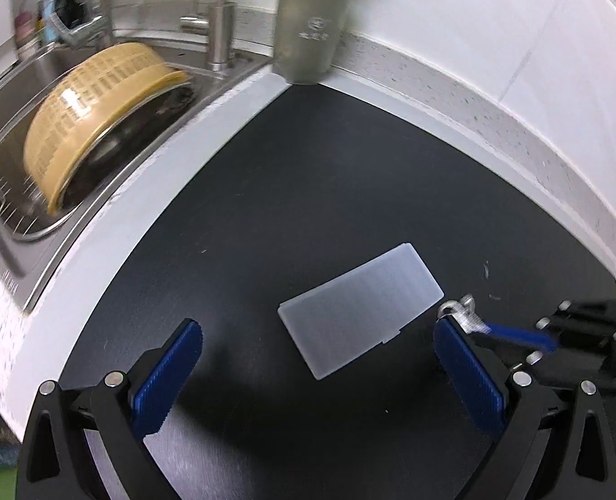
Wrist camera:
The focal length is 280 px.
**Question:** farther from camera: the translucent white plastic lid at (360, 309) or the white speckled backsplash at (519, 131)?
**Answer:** Farther: the white speckled backsplash

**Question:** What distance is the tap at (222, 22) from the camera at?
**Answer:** About 23.6 centimetres.

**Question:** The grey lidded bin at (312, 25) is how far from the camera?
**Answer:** Looks like 21.8 centimetres.

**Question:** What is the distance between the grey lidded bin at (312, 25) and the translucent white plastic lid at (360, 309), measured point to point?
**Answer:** Close to 27.5 centimetres.

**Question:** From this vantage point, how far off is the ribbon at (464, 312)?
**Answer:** Around 16.6 centimetres.

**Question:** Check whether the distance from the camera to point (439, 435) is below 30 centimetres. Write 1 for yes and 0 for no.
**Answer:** 1

